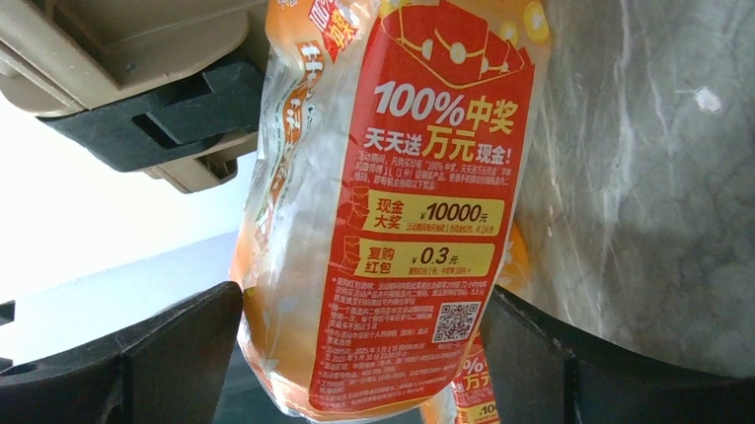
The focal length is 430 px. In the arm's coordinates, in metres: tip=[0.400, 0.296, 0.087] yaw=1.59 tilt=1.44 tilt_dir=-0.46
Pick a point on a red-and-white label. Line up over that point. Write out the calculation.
Red-and-white label: at (432, 162)
Spot straight below the gripper: (571, 236)
Gap right in the image ~ -0.044 m
Gap up in the image ~ 0.031 m
Image right, in the arm's axes = (cos(yaw), sin(yaw)) = (cos(1.59), sin(1.59)) = (-0.019, 1.000)
Image up, in the arm's axes = (-sin(yaw), cos(yaw)) = (-1.000, -0.019)
Move = gap right * image right + gap up * image up = -0.044 * (-0.019, 1.000) + 0.031 * (-1.000, -0.019) = (-0.030, -0.045) m
Goal = tip + move = (0.400, 0.296) + (-0.030, -0.045) = (0.370, 0.251) m
Distance to move = sqrt((-0.030)**2 + (-0.045)**2) = 0.054 m
Lined up before moving (within 0.02 m)? 0.054 >= 0.02, so no
